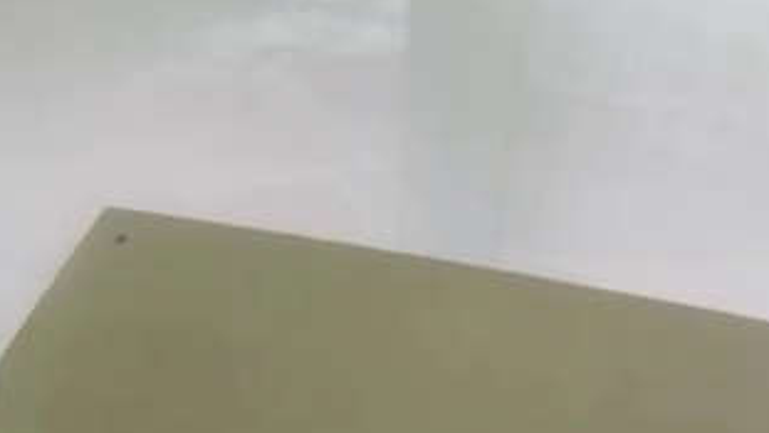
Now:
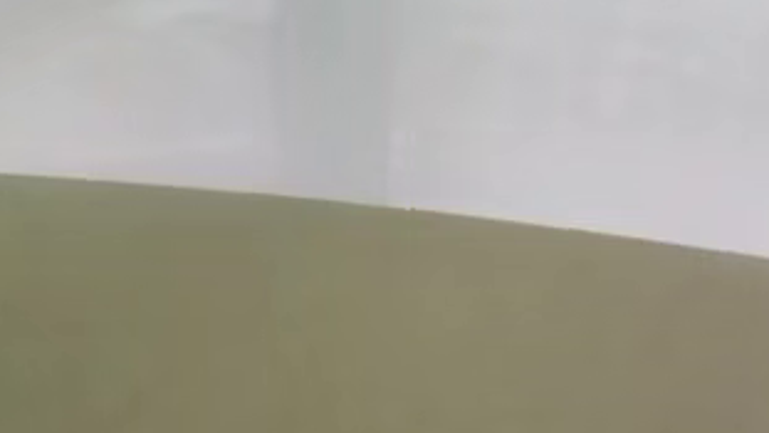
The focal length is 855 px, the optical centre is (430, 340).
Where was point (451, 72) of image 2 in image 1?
[576, 136]
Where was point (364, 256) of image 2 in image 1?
[496, 316]
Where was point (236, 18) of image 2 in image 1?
[367, 70]
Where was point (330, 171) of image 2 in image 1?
[449, 225]
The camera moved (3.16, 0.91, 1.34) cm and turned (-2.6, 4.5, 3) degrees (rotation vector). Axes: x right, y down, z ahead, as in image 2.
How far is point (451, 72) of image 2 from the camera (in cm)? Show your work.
Same point in image 1: (576, 136)
Lens distortion: too large to triangulate
Estimated depth ~ 51.7 cm
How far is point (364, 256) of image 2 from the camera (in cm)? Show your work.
Same point in image 1: (496, 316)
Lens distortion: small
Corrected for the turn = (496, 316) rotated by (2.6, -4.5, -3) degrees = (426, 276)
Parallax in x = 426 - 364 = 62 px
Pixels from centre = 426 - 430 = -4 px
Depth = (focal length * move right - pixels from centre * move ahead) / parallax = (855 * 3.16 - (-4) * 1.34) / 62 = (2701.8 - (-5.36)) / 62 = 2707.16 / 62 = 43.7 cm
